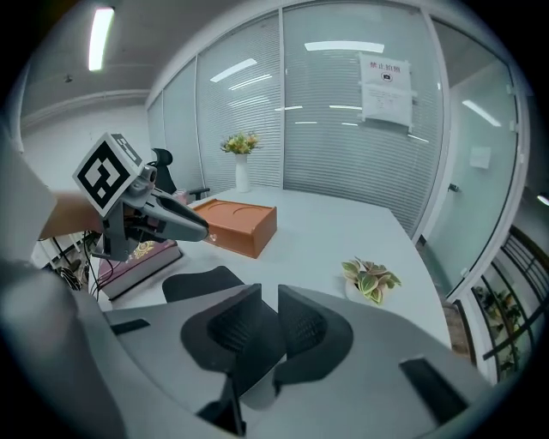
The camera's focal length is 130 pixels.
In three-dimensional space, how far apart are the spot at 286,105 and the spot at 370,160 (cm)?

around 68.6 centimetres

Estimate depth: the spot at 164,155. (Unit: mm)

around 876 millimetres

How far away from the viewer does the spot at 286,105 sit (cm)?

around 74.3 centimetres

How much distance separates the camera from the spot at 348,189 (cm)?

around 81.2 centimetres

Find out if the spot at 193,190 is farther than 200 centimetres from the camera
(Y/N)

N

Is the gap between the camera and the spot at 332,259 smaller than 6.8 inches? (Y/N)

N

